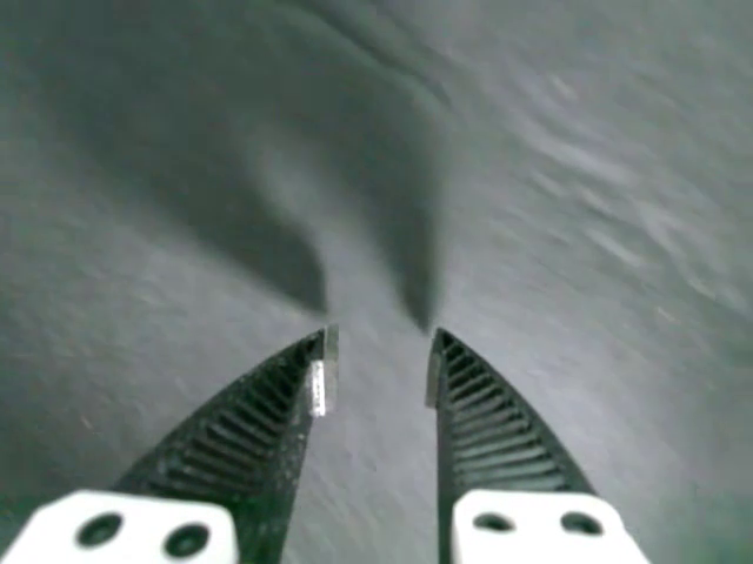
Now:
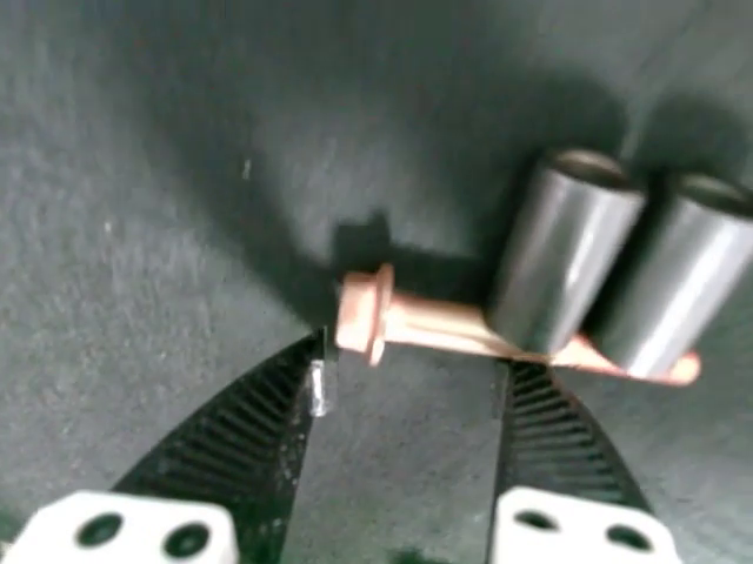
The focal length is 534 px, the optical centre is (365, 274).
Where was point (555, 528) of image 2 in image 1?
on the gripper
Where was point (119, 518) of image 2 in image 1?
on the gripper
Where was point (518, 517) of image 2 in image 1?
on the gripper
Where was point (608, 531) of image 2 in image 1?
on the gripper
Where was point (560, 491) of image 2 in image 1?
on the gripper
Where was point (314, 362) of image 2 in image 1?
on the gripper
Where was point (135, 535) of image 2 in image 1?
on the gripper
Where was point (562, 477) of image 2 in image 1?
on the gripper
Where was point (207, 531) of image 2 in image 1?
on the gripper
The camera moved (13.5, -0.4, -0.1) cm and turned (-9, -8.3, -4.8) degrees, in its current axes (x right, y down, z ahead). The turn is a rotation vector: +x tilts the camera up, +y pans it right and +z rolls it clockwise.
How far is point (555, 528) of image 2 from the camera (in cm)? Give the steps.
Match in image 1: it moves with the camera, so can't triangulate
Depth by eye ≈ 7.0 cm
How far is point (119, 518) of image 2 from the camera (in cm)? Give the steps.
Match in image 1: it moves with the camera, so can't triangulate
Depth by eye ≈ 7.3 cm
